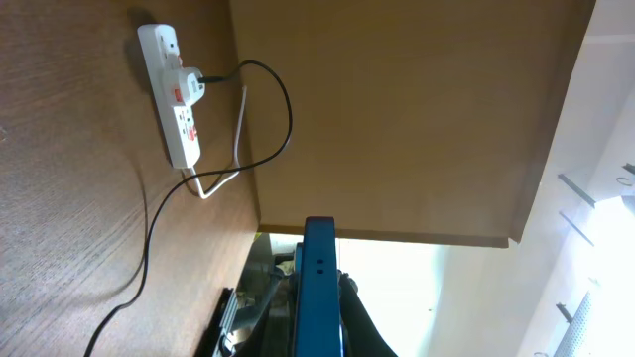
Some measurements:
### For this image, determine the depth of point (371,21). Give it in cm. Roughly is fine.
74 centimeters

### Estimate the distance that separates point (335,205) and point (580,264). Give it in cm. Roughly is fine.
283 centimeters

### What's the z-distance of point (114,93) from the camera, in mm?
377 millimeters

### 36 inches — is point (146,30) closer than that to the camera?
yes

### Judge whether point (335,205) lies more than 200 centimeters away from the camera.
no

